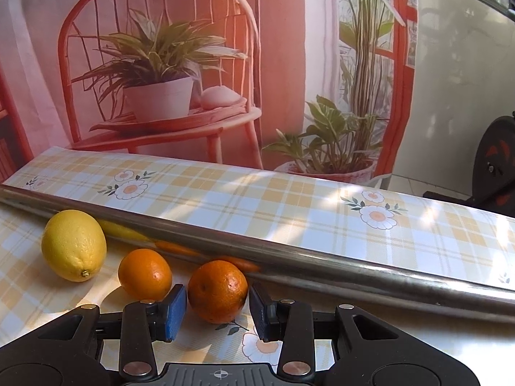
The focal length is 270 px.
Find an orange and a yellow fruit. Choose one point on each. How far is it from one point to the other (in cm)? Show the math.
Orange: pixel (216, 287), depth: about 15.5 cm
Yellow fruit: pixel (74, 248), depth: about 17.5 cm
Gap in the image plane: about 10.5 cm
Depth gap = 17.5 - 15.5 = 2.0 cm
Distance = sqrt(gap in the image plane^2 + depth gap^2) = sqrt(10.5^2 + 2.0^2) = 10.7 cm
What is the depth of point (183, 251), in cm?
19.4
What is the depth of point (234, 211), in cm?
25.3
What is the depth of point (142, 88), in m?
0.474
